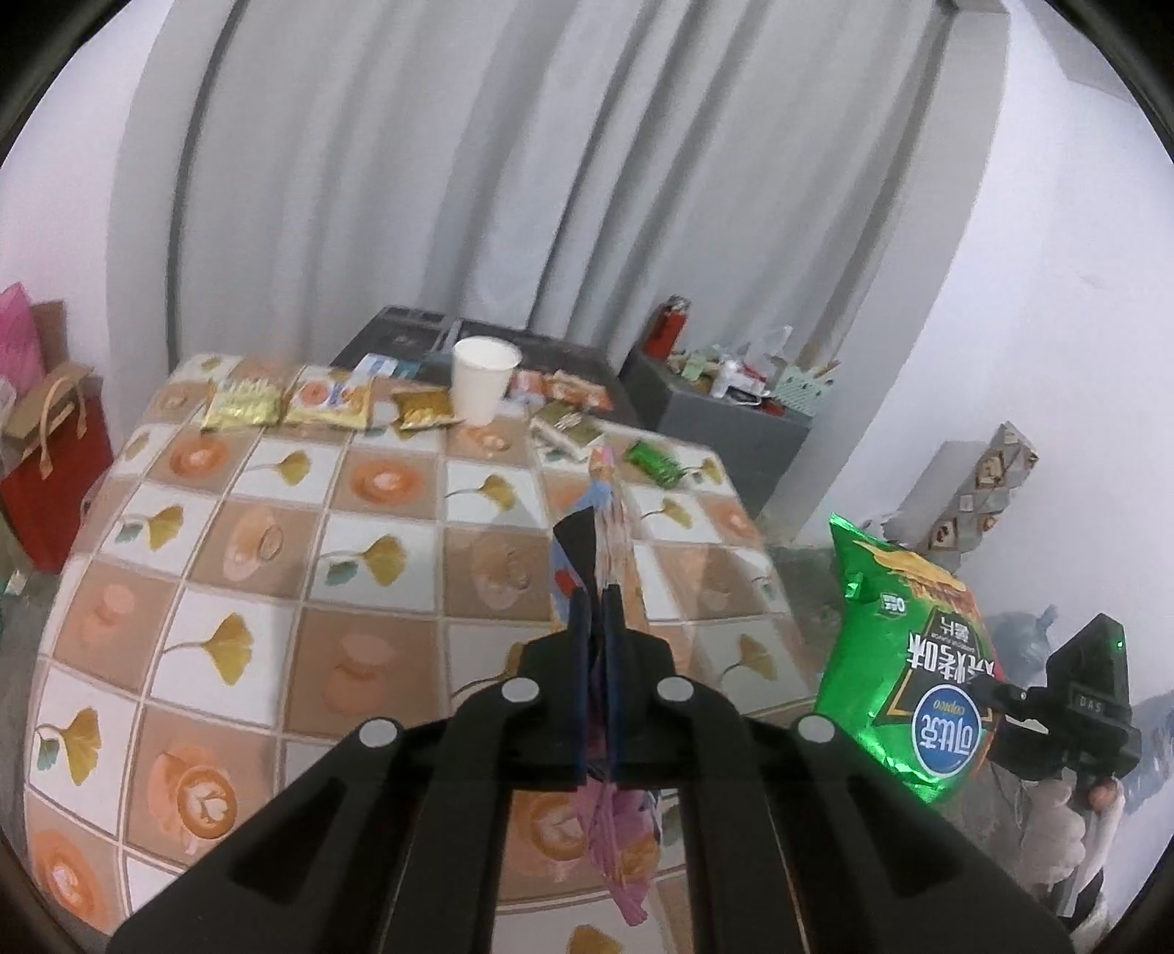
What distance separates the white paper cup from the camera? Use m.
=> 0.461 meters
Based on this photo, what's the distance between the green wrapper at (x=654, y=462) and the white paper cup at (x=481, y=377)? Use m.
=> 0.228 meters
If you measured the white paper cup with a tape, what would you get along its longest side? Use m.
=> 0.104 meters
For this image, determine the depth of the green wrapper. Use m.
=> 0.547 meters
